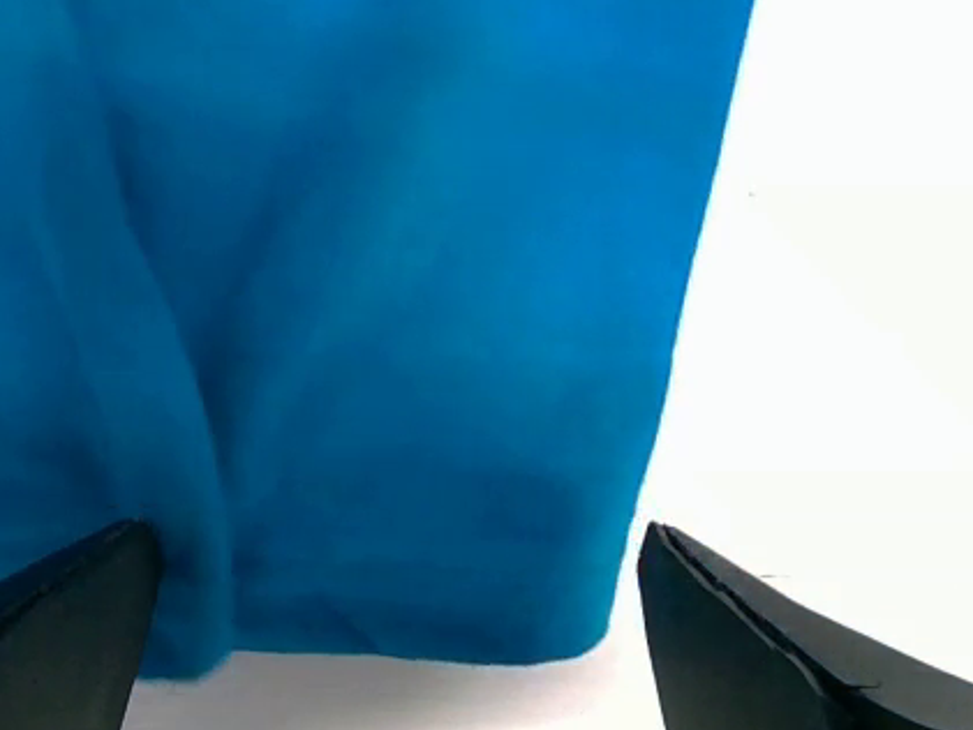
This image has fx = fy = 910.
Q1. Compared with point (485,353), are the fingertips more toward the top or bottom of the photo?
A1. bottom

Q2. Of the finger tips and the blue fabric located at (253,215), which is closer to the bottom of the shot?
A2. the finger tips

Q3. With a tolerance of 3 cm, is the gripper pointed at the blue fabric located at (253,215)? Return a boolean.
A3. false

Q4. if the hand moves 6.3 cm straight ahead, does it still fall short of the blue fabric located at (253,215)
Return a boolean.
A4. false

